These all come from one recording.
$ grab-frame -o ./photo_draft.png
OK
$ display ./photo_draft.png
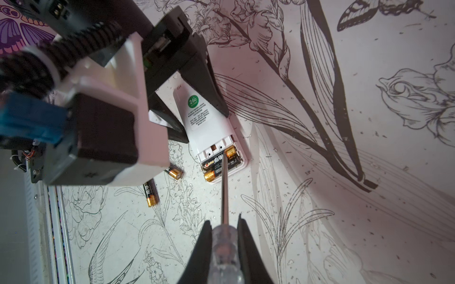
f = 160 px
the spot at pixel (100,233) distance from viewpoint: 26 cm
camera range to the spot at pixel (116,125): 7 cm
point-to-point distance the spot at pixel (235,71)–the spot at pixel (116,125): 16 cm
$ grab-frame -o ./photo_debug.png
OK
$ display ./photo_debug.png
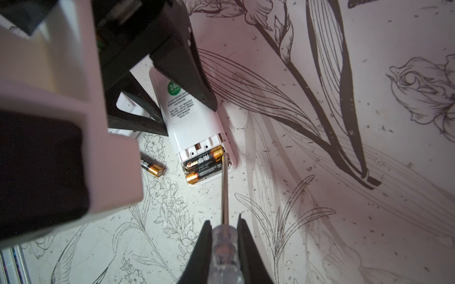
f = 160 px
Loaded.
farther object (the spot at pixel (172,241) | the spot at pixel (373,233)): the spot at pixel (172,241)
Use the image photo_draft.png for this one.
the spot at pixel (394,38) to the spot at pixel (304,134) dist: 11 cm
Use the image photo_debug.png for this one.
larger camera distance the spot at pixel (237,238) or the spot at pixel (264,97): the spot at pixel (264,97)
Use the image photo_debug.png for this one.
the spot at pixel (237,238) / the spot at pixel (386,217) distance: 13 cm
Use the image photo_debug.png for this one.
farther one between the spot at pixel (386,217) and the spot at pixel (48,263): the spot at pixel (48,263)
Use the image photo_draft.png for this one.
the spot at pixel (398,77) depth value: 14 cm
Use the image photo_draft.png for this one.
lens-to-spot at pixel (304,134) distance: 16 cm
